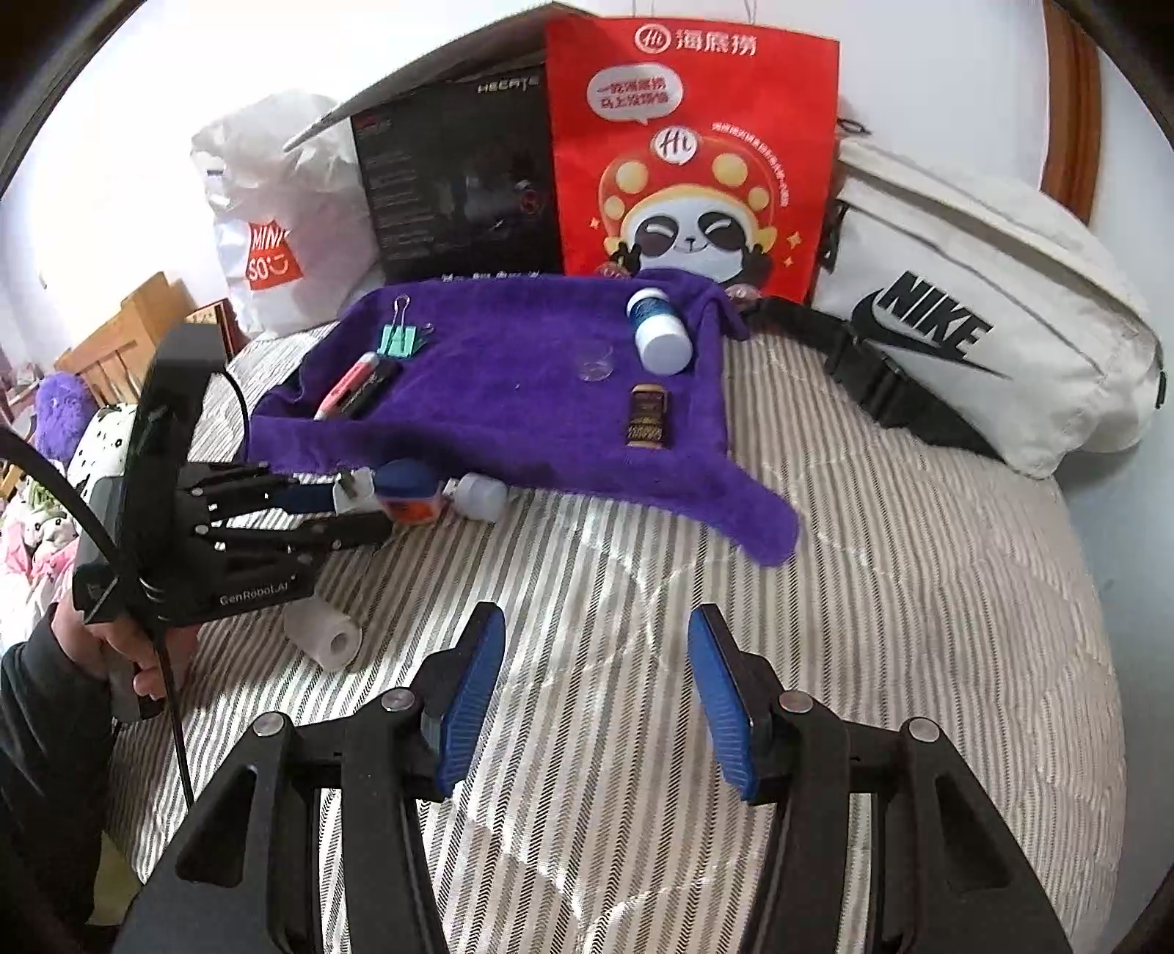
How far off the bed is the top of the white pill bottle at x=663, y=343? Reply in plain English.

The top of the white pill bottle at x=663, y=343 is 4 cm above the bed.

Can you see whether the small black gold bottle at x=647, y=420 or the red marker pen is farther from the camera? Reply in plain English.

Between the small black gold bottle at x=647, y=420 and the red marker pen, the object deeper in the scene is the red marker pen.

